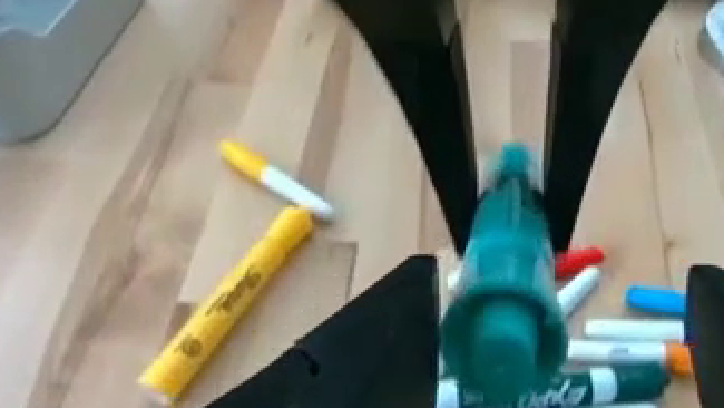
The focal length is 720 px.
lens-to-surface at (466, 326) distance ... 10.3 cm.
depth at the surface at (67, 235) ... 43.3 cm.
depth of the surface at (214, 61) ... 52.9 cm.
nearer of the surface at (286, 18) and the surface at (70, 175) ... The surface at (70, 175).
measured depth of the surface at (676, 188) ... 42.7 cm.
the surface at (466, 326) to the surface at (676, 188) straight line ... 37.2 cm.
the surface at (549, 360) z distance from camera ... 10.2 cm.
